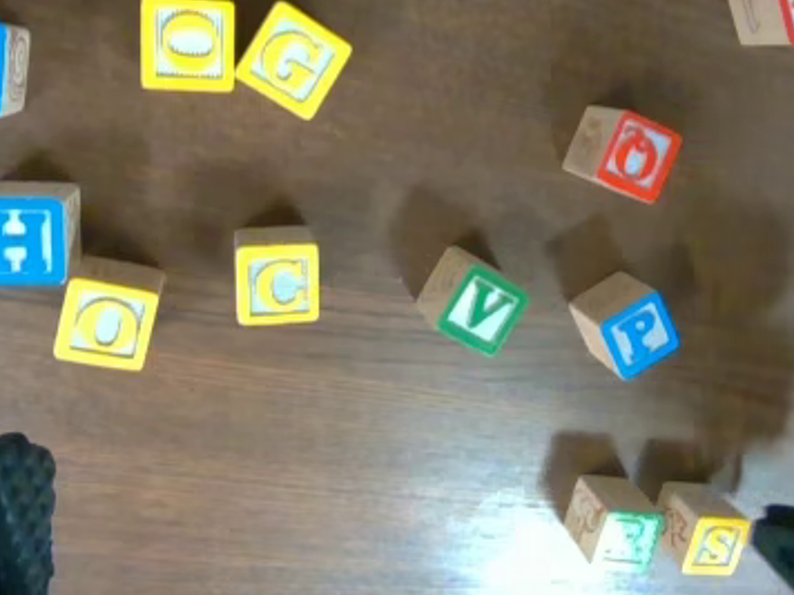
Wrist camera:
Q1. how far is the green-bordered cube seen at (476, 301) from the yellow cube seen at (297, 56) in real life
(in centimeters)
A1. about 11.6 centimeters

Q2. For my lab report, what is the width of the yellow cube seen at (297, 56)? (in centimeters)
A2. about 3.1 centimeters

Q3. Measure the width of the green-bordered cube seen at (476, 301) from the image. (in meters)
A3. about 0.039 meters

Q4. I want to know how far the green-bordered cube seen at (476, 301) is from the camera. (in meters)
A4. about 0.288 meters

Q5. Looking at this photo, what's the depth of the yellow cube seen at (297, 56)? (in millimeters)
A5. about 252 millimeters

